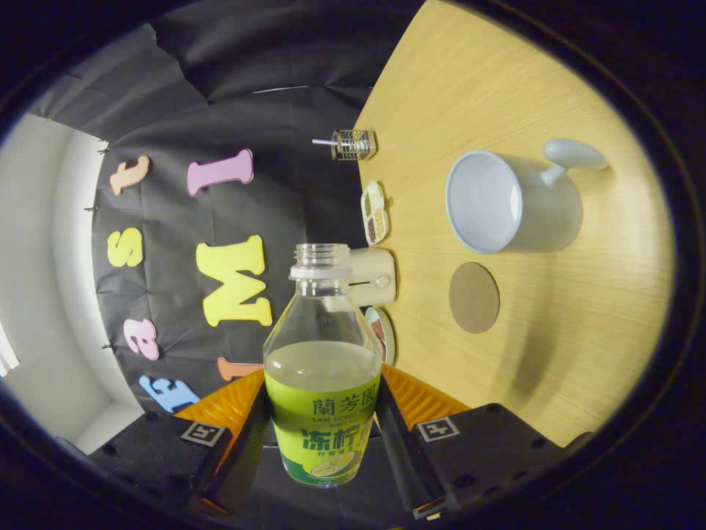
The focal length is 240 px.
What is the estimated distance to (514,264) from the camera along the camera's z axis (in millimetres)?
207

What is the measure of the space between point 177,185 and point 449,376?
108.3 cm

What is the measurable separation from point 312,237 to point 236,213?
0.950ft

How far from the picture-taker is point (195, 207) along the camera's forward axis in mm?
715

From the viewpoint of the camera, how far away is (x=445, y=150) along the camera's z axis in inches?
11.74

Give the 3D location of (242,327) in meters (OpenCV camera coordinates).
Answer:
(-0.400, 0.262, 0.772)

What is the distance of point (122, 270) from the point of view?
67.1 cm

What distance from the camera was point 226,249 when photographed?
0.746 m

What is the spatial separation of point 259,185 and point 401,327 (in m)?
0.685

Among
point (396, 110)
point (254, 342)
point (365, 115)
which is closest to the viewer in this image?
point (396, 110)

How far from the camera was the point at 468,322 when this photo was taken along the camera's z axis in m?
0.293

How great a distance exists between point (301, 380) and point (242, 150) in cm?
91.5

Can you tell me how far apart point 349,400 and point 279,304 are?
750 mm

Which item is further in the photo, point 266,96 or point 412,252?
point 266,96

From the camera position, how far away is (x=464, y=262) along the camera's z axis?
0.304 metres

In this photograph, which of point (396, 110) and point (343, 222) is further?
point (343, 222)

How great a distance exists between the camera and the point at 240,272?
0.759 m

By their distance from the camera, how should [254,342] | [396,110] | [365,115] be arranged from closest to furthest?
[396,110], [365,115], [254,342]

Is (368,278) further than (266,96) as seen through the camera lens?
No

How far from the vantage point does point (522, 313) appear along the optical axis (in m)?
0.192

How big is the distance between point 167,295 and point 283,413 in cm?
94.8

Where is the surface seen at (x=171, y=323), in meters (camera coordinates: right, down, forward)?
(-0.732, 0.276, 0.729)

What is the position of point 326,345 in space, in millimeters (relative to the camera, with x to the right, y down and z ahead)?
(-10, 39, 94)
